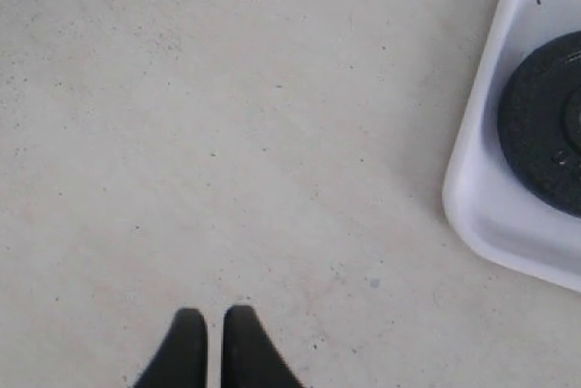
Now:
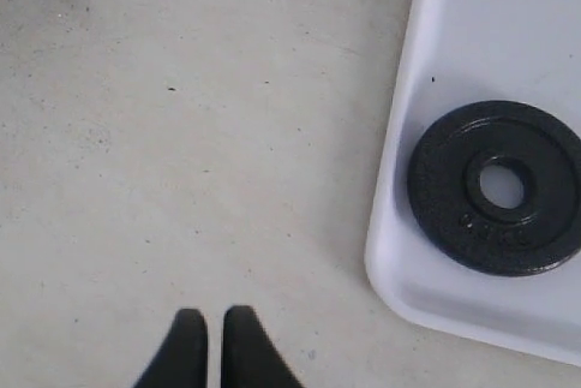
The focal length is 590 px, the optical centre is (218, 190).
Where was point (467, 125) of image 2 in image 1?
[574, 54]
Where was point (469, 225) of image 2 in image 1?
[563, 163]
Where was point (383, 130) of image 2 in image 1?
[477, 54]
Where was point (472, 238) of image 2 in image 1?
[563, 177]
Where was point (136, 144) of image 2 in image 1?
[207, 52]
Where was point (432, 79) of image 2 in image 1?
[538, 2]
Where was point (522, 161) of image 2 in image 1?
out of view
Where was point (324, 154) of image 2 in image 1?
[409, 76]
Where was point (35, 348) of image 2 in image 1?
[95, 251]
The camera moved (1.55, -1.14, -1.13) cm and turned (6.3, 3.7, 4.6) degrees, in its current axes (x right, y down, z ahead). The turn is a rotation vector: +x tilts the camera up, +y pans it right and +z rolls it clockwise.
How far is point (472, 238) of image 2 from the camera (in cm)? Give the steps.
Same point in image 1: (563, 177)
Lens distortion: small
Without the rotation = (563, 177) rotated by (-6.3, -3.7, -4.6) degrees = (515, 216)
Parallax in x = 515 - 472 = 43 px
Pixels from centre = 515 - 218 = 297 px
Depth = (focal length * move right - pixels from centre * move ahead) / parallax = (590 * 1.55 - 297 * (-1.13)) / 43 = (914.5 - (-335.61)) / 43 = 1250.11 / 43 = 29.1 cm
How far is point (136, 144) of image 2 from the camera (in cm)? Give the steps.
Same point in image 1: (207, 52)
Lens distortion: small
Without the rotation = (207, 52) rotated by (-6.3, -3.7, -4.6) degrees = (161, 121)
Parallax in x = 161 - 136 = 25 px
Pixels from centre = 161 - 218 = -57 px
Depth = (focal length * move right - pixels from centre * move ahead) / parallax = (590 * 1.55 - (-57) * (-1.13)) / 25 = (914.5 - 64.41) / 25 = 850.09 / 25 = 34.0 cm
